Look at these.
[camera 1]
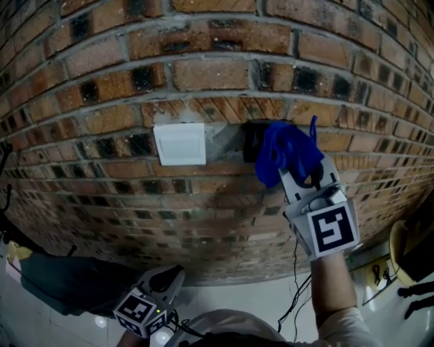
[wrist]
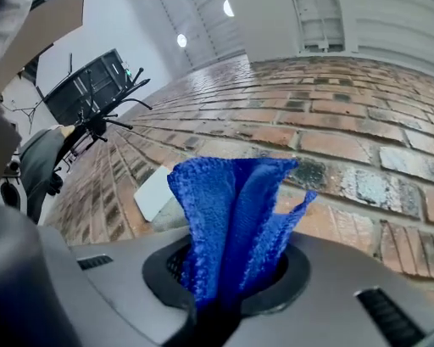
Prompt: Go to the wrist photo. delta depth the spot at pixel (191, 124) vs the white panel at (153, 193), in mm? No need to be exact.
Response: Roughly 150 millimetres

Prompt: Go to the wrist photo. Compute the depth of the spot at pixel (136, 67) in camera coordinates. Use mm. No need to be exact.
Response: Roughly 3060 millimetres

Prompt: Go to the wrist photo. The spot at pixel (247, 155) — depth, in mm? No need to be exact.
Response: Roughly 197 millimetres

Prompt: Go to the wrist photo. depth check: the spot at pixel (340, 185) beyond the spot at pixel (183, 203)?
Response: Yep

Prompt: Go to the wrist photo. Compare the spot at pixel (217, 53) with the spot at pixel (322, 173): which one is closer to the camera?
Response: The spot at pixel (322, 173)

